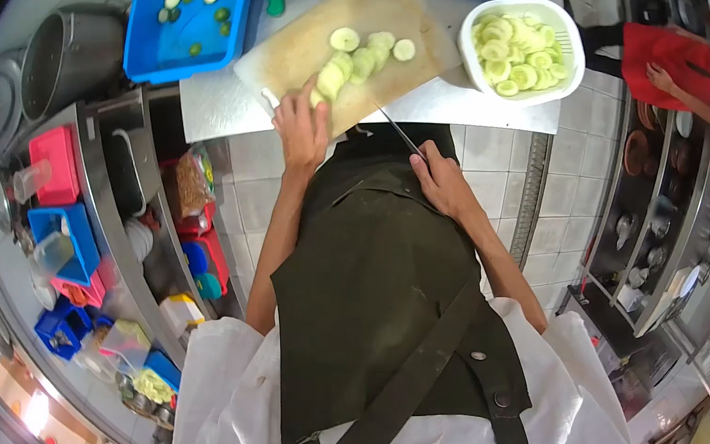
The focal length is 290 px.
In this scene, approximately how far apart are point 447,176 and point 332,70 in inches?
9.98

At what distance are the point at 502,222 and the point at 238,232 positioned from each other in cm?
160.8

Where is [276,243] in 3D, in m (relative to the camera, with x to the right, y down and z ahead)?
(-0.122, 0.032, 0.436)

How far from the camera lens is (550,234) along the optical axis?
167.9cm

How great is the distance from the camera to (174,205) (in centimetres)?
108.4

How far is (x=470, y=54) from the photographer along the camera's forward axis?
0.37 meters

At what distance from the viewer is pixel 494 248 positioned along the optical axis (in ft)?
1.37

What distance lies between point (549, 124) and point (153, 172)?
1.17 m

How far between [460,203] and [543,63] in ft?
1.11

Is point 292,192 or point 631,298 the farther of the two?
point 631,298

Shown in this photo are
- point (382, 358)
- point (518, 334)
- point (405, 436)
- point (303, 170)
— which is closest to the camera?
point (405, 436)

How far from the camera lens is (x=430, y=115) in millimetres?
501

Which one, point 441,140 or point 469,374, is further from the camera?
point 441,140

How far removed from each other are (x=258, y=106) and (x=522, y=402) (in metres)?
0.56

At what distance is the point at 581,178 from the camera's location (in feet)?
4.86

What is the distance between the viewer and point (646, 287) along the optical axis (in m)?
1.21

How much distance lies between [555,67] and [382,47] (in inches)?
13.28

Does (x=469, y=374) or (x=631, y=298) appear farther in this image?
(x=631, y=298)

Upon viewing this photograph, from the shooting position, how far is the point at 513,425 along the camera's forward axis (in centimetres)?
15.4

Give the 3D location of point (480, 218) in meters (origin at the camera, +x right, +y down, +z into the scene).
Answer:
(0.201, -0.007, 0.431)

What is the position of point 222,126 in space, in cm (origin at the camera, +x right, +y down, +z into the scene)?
(-25.5, -18.3, 48.8)

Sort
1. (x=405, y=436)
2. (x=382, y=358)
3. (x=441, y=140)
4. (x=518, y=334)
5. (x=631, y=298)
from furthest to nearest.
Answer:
1. (x=631, y=298)
2. (x=441, y=140)
3. (x=518, y=334)
4. (x=382, y=358)
5. (x=405, y=436)

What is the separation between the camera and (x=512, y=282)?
1.320ft
